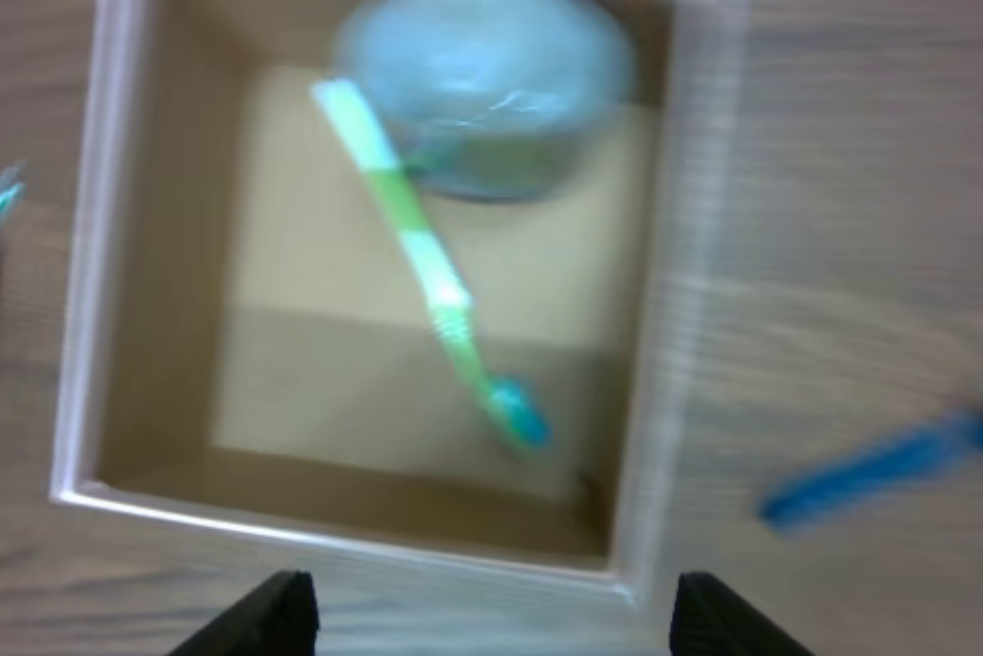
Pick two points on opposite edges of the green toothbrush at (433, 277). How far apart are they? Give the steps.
True span ≈ 19.2 cm
Edge pixels: (325, 83), (529, 447)
Span in pixels = √((529 - 325)² + (447 - 83)²) = 417 px
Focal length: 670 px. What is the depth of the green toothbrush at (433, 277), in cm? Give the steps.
Depth = focal length · true span / span in pixels = 670 · 19.2 / 417 = 30.8 cm
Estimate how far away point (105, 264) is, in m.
0.214
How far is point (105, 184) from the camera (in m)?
0.211
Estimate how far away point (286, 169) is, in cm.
30.9
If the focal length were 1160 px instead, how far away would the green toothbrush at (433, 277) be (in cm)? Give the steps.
Depth = focal length · true span / span in pixels = 1160 · 19.2 / 417 = 53.4 cm
